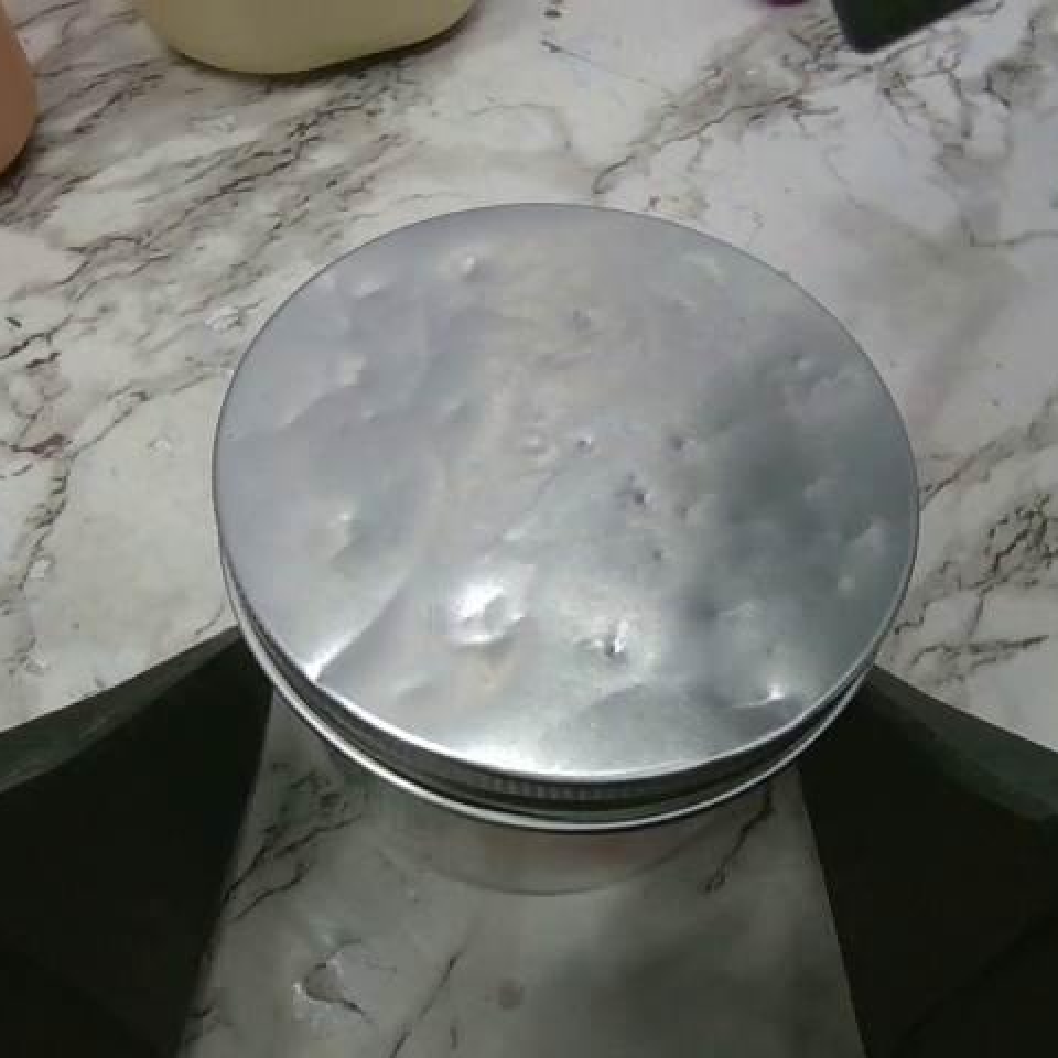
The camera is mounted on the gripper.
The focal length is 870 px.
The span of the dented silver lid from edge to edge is 7.7 centimeters.
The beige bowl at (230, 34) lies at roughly 21.7 centimeters from the camera.
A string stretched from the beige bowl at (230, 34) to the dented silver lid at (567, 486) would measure 19.3 centimeters.
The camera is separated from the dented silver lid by 9.5 centimeters.
